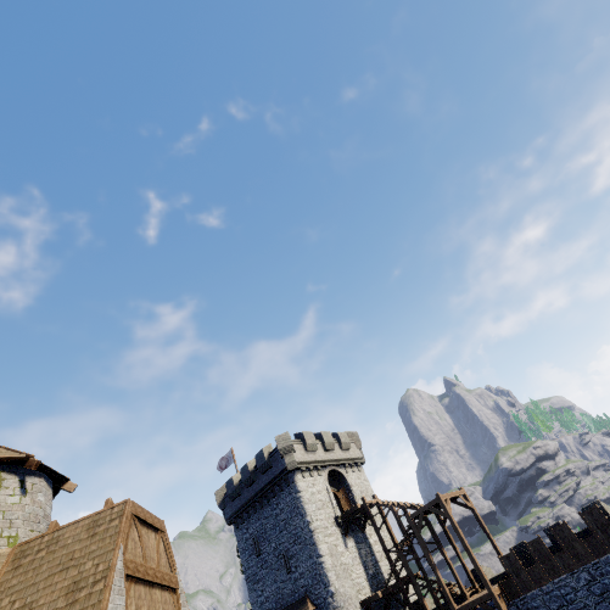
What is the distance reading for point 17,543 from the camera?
1220 cm

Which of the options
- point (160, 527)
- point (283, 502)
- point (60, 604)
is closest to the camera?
point (60, 604)

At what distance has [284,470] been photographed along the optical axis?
3488 centimetres

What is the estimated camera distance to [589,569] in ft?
70.8

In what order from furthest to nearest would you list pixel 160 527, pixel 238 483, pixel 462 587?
1. pixel 238 483
2. pixel 462 587
3. pixel 160 527

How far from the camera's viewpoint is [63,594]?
31.3 feet

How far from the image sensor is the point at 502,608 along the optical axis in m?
23.2

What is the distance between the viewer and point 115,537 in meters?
10.7

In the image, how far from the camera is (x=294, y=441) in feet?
120

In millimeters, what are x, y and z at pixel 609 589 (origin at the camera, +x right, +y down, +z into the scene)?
(16855, 15817, 20804)

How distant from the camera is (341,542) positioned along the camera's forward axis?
32.5 meters

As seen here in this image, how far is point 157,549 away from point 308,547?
2255cm

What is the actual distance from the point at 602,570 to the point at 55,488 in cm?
2776

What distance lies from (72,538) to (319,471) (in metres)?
28.0

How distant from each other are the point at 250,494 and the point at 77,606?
30.2m

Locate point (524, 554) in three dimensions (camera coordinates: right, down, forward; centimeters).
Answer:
(1565, 1783, 2707)

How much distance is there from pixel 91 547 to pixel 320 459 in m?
28.5

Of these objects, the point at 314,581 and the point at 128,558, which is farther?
the point at 314,581

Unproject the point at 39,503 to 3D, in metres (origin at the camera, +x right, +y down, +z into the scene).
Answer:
(-8.59, 6.58, 13.57)

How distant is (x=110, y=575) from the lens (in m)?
9.61

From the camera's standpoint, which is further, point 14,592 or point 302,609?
point 302,609

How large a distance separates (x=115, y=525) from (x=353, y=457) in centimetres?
3240

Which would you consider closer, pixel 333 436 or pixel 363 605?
pixel 363 605
